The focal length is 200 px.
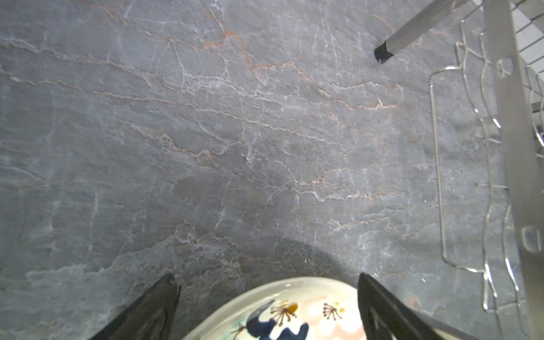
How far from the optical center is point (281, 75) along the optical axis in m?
0.15

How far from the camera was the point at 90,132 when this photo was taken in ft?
0.32

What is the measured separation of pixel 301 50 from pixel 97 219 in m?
0.17

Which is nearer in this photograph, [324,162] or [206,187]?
[206,187]

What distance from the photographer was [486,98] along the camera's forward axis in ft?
0.97

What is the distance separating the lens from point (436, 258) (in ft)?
0.66

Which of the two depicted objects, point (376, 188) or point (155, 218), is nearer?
point (155, 218)

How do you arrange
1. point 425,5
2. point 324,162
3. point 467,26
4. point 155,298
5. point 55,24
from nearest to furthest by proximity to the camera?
point 155,298 < point 55,24 < point 324,162 < point 425,5 < point 467,26

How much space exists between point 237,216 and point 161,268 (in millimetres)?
48

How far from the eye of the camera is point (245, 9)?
144mm

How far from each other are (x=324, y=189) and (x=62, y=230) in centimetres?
15.5

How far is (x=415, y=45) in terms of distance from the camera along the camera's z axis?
234mm

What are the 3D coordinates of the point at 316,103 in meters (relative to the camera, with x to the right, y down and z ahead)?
(0.036, -0.051, 0.161)

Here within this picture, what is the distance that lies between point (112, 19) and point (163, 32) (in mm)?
25

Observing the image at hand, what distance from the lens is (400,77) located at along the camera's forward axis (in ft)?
0.70

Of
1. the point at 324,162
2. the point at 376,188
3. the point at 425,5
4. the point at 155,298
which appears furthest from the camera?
the point at 425,5

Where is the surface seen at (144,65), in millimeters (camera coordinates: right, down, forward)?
(-75, -57, 113)

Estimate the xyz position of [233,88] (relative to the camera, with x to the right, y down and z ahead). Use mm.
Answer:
(-26, -52, 134)

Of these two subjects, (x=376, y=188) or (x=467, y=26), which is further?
(x=467, y=26)

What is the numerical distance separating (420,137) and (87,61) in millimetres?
286

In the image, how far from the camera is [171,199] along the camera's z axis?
11.0 centimetres

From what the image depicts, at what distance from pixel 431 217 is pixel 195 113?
0.24 metres

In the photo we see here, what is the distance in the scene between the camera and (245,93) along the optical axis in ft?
0.45
